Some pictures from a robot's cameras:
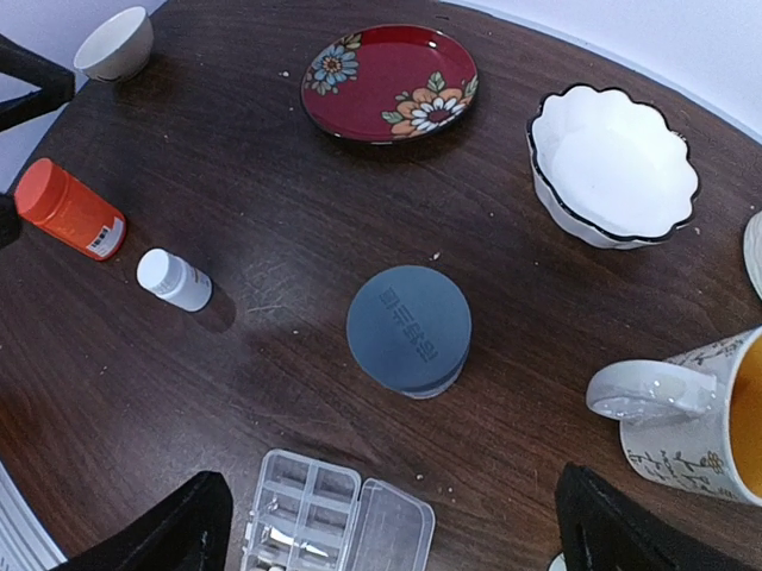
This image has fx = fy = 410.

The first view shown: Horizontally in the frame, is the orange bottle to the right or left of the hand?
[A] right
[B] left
[B] left
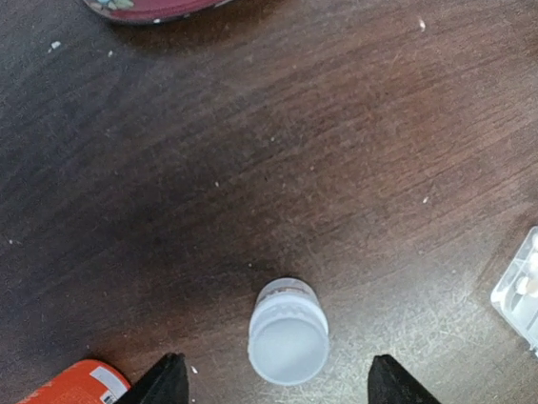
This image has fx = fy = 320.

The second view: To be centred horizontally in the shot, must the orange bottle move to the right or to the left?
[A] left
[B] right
[B] right
